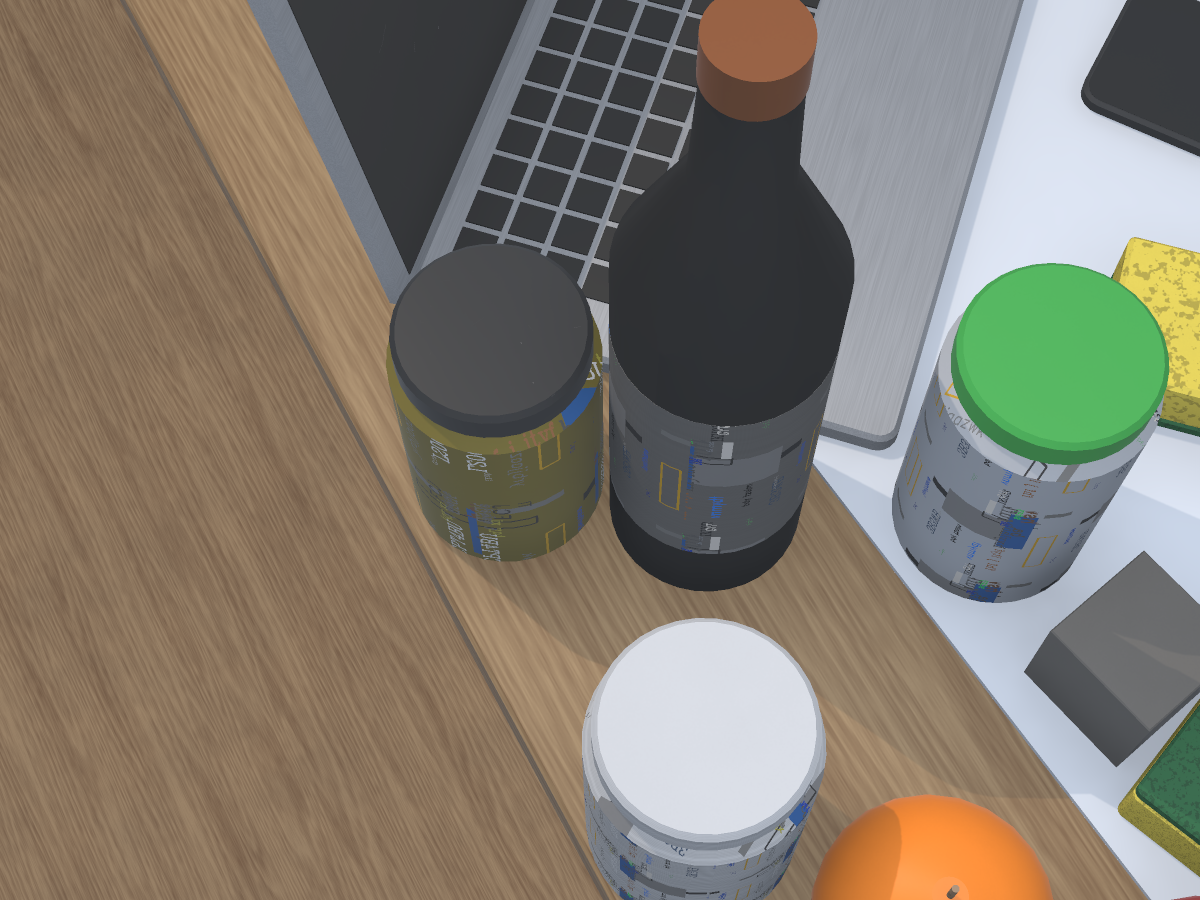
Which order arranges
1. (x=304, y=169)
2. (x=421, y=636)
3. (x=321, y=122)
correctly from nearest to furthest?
(x=321, y=122)
(x=304, y=169)
(x=421, y=636)

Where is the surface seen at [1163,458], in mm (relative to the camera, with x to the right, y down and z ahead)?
(226, 3, 747)

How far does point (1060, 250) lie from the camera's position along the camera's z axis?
2.583 ft

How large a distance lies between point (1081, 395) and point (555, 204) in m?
0.266

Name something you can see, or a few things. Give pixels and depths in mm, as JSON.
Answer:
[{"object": "bottle", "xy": [726, 316], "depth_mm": 544}, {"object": "jar", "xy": [499, 400], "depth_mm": 621}]

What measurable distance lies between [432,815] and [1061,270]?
2.784ft

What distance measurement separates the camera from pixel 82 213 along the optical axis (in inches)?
61.86

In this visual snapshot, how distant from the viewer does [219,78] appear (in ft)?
2.725

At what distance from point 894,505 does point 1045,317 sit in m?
0.133

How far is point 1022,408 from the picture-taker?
0.599 metres

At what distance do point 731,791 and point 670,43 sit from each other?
380mm

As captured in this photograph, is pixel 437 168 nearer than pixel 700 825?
No

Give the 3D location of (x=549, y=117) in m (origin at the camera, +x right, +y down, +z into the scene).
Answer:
(-0.022, -0.144, 0.803)

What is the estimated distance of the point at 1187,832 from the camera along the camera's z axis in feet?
2.142

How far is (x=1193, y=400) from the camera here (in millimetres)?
726

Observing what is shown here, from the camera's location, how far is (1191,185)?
2.626 feet

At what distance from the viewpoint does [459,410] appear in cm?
62.0

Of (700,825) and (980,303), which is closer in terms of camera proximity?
(700,825)
